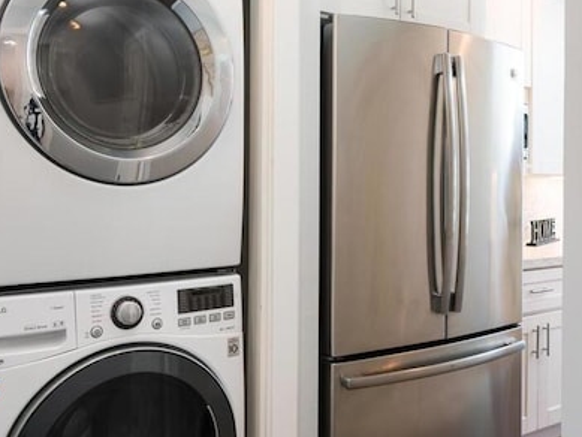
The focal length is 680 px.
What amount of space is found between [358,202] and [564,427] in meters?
0.89

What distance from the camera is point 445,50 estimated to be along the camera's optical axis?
223 cm

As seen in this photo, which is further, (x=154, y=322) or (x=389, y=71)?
(x=389, y=71)

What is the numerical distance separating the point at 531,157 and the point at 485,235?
1.41 metres

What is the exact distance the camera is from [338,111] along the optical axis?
2023 millimetres

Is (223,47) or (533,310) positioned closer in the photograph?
(223,47)

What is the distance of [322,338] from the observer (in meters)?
2.09

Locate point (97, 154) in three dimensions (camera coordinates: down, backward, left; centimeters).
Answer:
(-14, -152, 41)

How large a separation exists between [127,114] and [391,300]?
1.01 meters

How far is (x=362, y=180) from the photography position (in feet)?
6.79

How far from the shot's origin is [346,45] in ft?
6.66

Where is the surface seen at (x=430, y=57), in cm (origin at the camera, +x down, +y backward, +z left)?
(-53, -219, -46)

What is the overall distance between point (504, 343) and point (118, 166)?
1.61 m

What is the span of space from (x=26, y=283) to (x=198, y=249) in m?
0.38

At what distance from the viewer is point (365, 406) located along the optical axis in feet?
6.88

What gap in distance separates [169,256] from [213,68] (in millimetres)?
460

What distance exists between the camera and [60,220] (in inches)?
59.1

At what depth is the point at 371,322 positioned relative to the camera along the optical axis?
2103mm

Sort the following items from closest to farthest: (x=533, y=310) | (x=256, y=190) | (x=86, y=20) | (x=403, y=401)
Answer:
(x=86, y=20)
(x=256, y=190)
(x=403, y=401)
(x=533, y=310)

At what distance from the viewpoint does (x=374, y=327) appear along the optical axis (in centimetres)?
211

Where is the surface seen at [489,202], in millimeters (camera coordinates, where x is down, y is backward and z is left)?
(-55, -2369, -710)

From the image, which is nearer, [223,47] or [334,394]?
[223,47]

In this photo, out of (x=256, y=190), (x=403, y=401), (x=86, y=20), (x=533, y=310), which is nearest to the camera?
(x=86, y=20)
